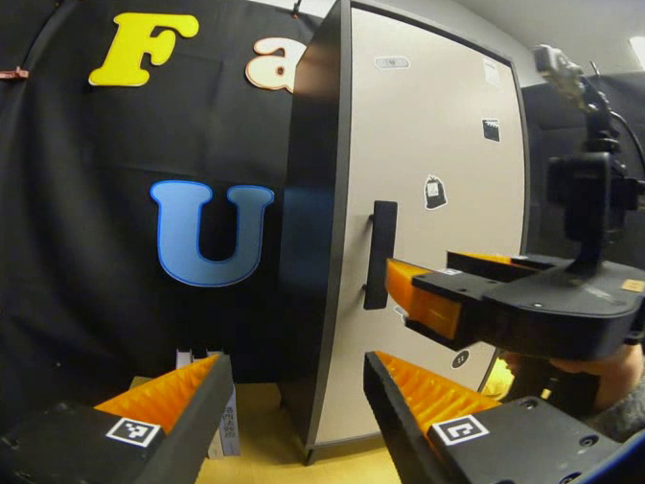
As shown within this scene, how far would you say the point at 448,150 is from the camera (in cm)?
40.1

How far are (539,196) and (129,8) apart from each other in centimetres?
176.1

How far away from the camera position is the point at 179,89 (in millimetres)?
645

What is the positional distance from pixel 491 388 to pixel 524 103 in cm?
135.8

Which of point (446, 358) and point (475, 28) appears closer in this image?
point (446, 358)

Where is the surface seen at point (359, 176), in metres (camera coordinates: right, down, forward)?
(0.046, -0.089, 0.363)

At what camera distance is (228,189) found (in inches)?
29.05

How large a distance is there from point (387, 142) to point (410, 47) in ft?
0.637

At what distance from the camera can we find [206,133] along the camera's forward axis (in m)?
0.696

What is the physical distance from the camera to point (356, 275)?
0.380 metres

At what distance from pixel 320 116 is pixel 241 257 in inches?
19.02

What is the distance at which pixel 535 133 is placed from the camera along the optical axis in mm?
1087

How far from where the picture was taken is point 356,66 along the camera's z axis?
342mm

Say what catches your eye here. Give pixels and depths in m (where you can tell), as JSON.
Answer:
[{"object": "handle", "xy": [381, 254]}, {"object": "cabinet", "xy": [422, 246], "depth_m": 0.409}]

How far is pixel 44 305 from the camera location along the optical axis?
1.883 feet

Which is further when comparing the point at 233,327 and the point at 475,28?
the point at 475,28

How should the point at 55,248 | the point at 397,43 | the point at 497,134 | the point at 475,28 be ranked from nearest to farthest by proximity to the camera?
the point at 397,43 < the point at 497,134 < the point at 55,248 < the point at 475,28

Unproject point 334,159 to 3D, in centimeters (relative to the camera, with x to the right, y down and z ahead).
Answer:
(1.5, -11.4, 36.3)
